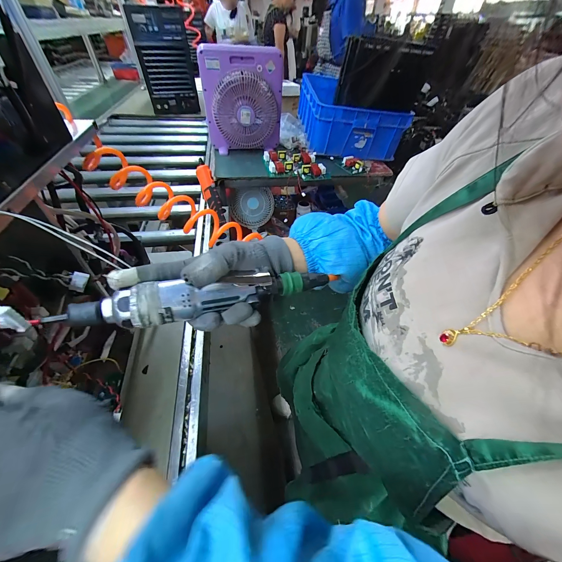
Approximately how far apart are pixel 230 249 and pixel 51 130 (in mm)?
326

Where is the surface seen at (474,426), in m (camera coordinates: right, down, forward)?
(0.118, 0.088, 0.147)

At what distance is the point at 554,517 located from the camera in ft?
0.390

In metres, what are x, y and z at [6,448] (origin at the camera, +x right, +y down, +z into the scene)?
(-0.159, 0.096, 0.140)

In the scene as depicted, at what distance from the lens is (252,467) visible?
34.66 inches

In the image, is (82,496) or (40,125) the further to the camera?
(40,125)

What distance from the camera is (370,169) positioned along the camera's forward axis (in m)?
1.057

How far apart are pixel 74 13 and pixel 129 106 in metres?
0.405

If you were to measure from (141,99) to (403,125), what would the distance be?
1.583m

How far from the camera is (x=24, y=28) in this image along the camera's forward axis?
2.846 ft

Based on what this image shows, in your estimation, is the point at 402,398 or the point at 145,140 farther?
the point at 145,140

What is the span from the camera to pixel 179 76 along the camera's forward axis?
4.281 ft

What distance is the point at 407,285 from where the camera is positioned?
0.212 metres

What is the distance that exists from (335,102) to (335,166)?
0.258 m

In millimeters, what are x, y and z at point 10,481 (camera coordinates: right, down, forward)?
(-154, 114, 138)

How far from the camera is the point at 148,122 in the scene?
4.371 feet

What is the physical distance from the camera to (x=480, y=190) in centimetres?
18.4

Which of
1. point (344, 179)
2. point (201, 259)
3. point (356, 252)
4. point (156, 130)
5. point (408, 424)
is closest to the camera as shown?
point (408, 424)

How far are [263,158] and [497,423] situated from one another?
3.551ft

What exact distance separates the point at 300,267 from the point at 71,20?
1849mm

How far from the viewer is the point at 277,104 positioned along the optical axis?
958 mm

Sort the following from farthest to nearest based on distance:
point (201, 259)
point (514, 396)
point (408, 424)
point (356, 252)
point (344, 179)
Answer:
point (344, 179) > point (356, 252) > point (201, 259) > point (408, 424) > point (514, 396)
